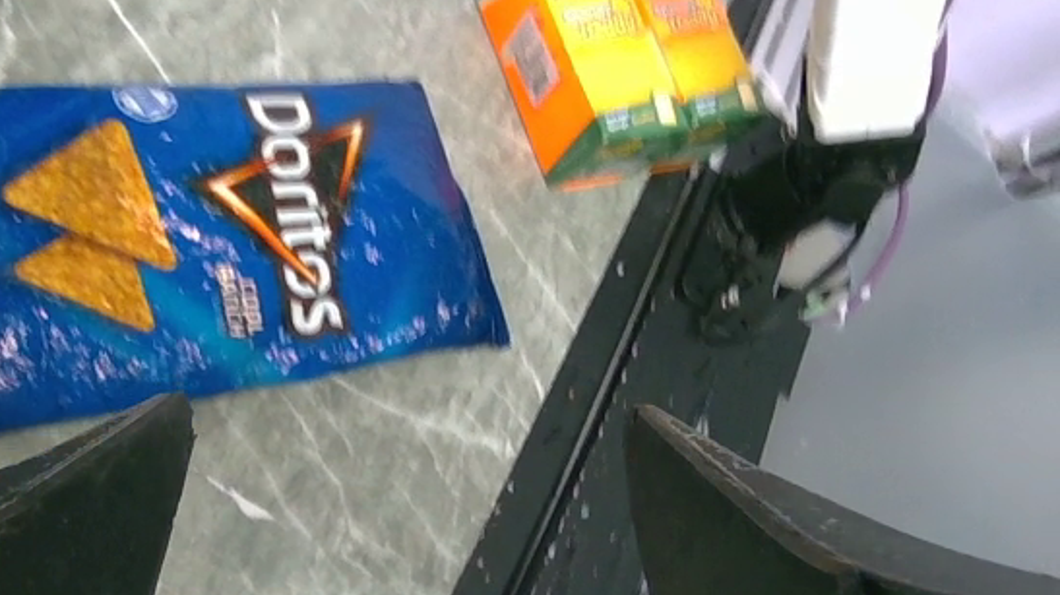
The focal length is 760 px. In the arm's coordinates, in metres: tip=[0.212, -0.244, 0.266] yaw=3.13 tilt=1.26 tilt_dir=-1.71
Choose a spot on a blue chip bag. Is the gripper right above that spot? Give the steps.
Blue chip bag: pixel (62, 254)
Where the gripper would land: (240, 531)
Offset right in the picture: about -0.096 m
Offset up in the picture: about 0.113 m
Picture right, in the arm's axes = (cos(yaw), sin(yaw)) = (cos(3.13), sin(3.13)) = (-1.000, 0.012)
Picture up, in the arm's axes = (-sin(yaw), cos(yaw)) = (-0.012, -1.000)
Move = offset right * picture right + offset up * picture up = -0.096 * (-1.000, 0.012) + 0.113 * (-0.012, -1.000) = (0.095, -0.114) m
New position = tip + move = (0.212, -0.244) + (0.095, -0.114) = (0.307, -0.358) m
Length of the move = sqrt(0.095^2 + (-0.114)^2) = 0.148 m
Lined up (within 0.02 m)? 0.148 >= 0.02, so no
